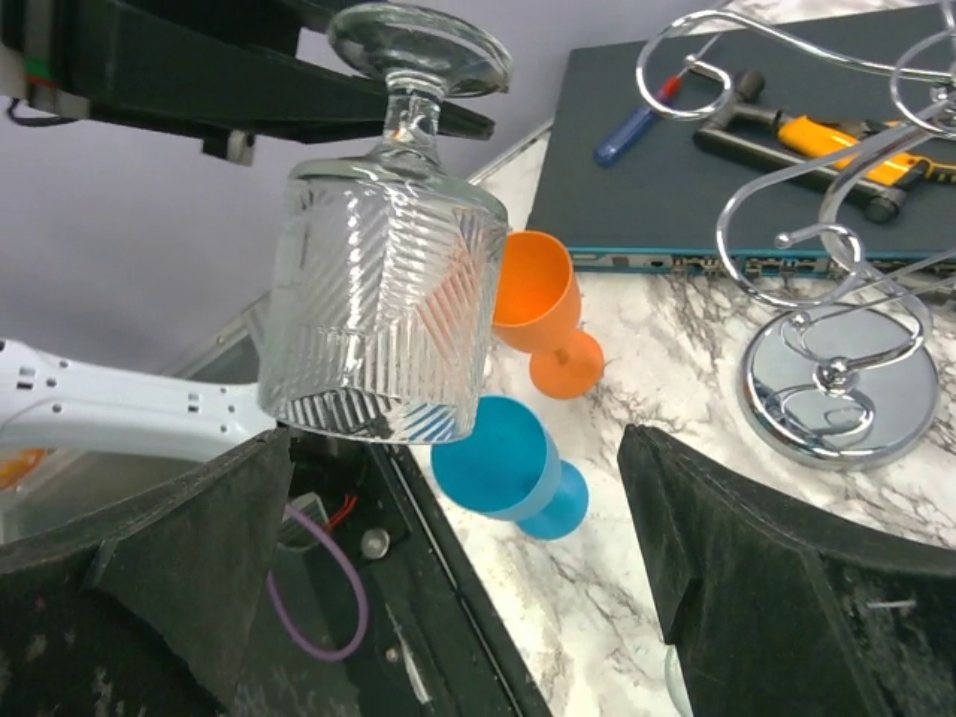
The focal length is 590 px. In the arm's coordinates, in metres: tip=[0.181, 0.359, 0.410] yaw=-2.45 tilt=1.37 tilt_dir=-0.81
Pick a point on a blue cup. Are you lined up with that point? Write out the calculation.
Blue cup: pixel (505, 474)
Where the gripper would land if lowered straight down: (631, 599)
Gap right in the image ≈ -0.076 m
Gap up in the image ≈ 0.088 m
Image right, in the arm's axes = (cos(yaw), sin(yaw)) = (cos(-2.45), sin(-2.45)) = (-0.770, -0.638)
Image up, in the arm's axes = (-sin(yaw), cos(yaw)) = (0.638, -0.770)
Move = gap right × image right + gap up × image up = -0.076 × (-0.770, -0.638) + 0.088 × (0.638, -0.770) = (0.115, -0.019) m
Goal = tip + move = (0.181, 0.359) + (0.115, -0.019) = (0.296, 0.340) m
Distance to move = √(0.115² + (-0.019)²) = 0.117 m
Lined up (within 0.02 m)? 0.117 ≥ 0.02, so no
